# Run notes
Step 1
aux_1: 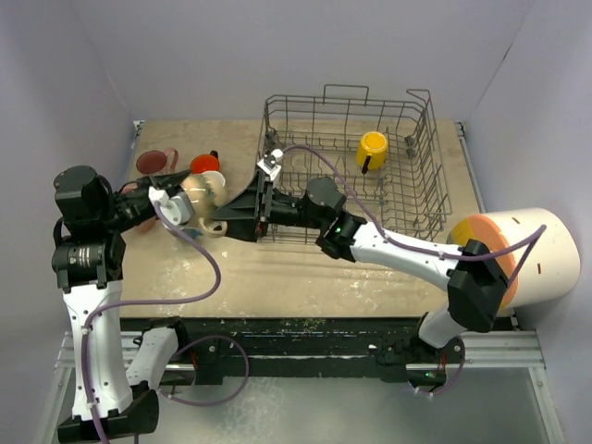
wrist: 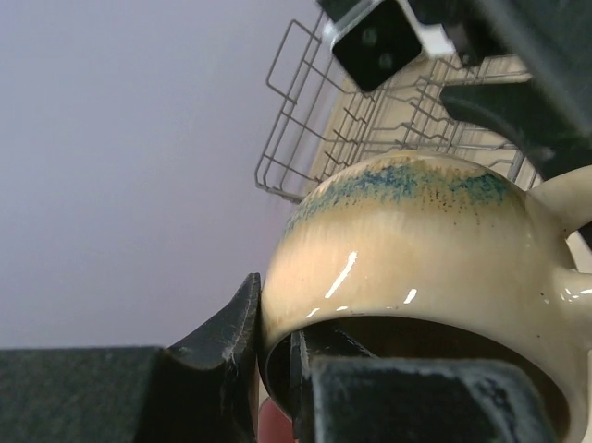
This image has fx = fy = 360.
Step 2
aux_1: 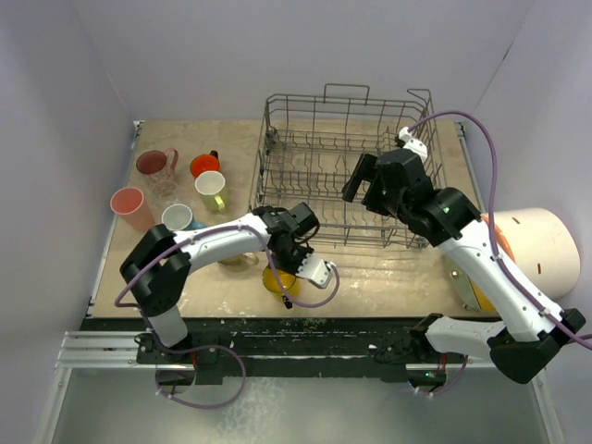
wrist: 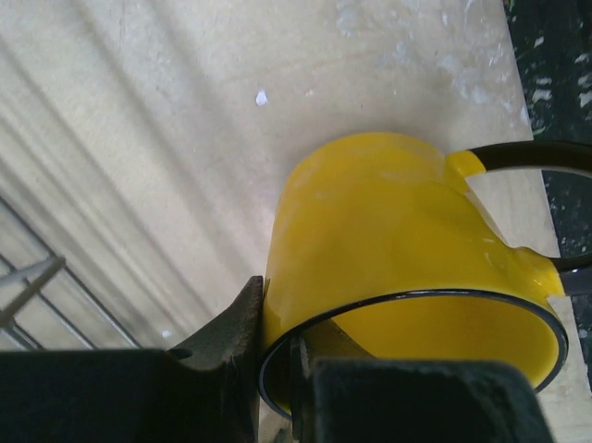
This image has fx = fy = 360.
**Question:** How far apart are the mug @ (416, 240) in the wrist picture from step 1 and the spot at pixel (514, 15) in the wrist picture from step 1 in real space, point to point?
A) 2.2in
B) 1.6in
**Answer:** A

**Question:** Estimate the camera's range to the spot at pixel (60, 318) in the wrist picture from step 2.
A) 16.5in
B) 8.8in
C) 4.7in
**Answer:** B

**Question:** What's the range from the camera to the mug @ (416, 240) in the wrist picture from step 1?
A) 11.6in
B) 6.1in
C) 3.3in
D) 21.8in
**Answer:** C

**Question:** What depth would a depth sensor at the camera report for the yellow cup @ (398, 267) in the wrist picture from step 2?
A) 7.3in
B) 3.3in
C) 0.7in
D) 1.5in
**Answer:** B

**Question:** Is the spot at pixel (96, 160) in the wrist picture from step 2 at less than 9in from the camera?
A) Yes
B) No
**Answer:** A

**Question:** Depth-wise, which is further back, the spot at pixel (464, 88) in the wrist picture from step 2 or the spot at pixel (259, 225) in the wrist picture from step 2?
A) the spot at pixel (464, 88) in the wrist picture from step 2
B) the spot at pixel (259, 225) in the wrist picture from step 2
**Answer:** B

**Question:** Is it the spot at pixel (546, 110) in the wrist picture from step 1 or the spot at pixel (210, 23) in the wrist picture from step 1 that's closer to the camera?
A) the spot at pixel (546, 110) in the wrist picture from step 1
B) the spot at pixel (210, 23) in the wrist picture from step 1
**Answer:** A

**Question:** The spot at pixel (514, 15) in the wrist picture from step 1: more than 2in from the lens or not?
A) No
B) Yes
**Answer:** B

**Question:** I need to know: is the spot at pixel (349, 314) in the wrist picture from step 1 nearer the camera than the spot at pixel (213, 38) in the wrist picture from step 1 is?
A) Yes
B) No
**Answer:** A

